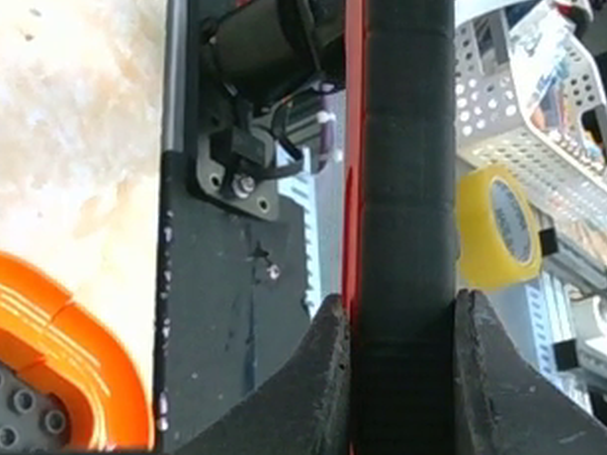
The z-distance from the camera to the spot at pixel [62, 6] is 0.453 m.
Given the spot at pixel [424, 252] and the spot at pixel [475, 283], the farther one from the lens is the spot at pixel [475, 283].
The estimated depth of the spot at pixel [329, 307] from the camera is 0.138 m.
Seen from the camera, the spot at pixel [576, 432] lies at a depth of 0.085 m.
